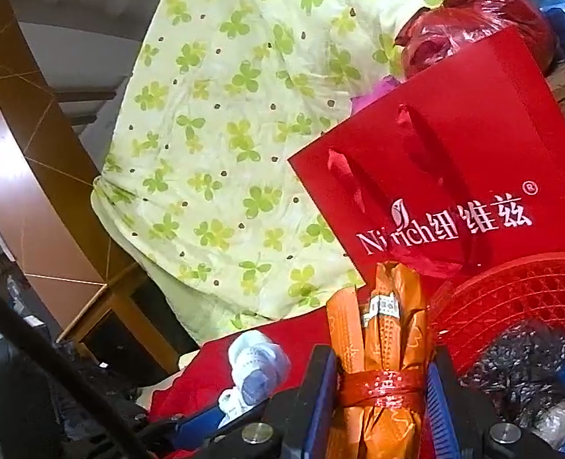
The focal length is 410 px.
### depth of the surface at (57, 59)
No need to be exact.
Estimated at 279 cm.

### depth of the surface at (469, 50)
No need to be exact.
Estimated at 27 cm.

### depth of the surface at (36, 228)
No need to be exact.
Estimated at 134 cm.

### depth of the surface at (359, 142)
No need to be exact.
Estimated at 43 cm.

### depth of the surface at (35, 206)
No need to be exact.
Estimated at 132 cm.

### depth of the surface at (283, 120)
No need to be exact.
Estimated at 122 cm.

